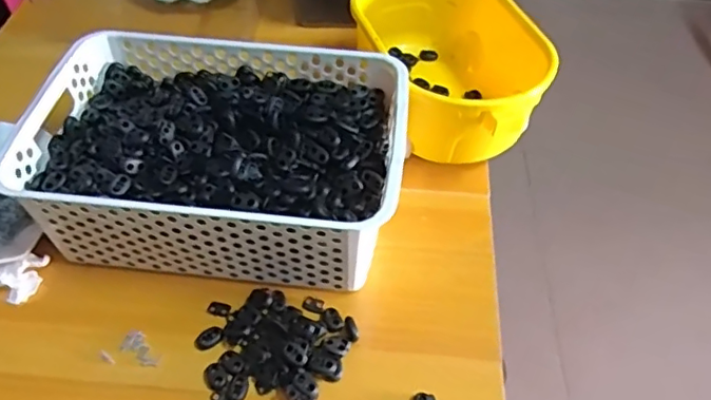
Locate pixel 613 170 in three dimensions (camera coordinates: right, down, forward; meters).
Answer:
(0.595, -0.068, 1.431)

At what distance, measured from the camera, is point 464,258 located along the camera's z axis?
0.563 metres

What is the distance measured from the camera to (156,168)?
0.524 metres

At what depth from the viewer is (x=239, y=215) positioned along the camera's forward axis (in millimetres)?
453

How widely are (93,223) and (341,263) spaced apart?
0.645 ft

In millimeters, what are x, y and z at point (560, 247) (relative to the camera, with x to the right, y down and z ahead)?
(398, 92, 1203)

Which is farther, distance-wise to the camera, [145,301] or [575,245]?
[575,245]

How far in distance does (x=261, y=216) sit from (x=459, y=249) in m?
0.204

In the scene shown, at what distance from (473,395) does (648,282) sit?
81.6 cm

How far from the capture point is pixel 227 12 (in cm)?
79.7

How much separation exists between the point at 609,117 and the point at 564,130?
113 millimetres

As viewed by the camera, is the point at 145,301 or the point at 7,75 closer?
the point at 145,301

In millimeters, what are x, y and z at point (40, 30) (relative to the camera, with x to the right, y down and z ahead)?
(-405, -218, 795)

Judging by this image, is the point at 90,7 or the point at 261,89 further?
the point at 90,7

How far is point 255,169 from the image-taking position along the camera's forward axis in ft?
1.703

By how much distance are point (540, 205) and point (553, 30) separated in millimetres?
570

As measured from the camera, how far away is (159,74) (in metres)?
0.608

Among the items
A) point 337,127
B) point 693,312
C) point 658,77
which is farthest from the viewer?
point 658,77

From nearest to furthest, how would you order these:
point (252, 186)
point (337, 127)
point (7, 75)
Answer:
point (252, 186) < point (337, 127) < point (7, 75)

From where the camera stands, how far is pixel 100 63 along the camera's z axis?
0.593 metres

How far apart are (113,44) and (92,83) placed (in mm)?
42

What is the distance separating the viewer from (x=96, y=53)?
0.587 meters

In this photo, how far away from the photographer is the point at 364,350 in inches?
19.70
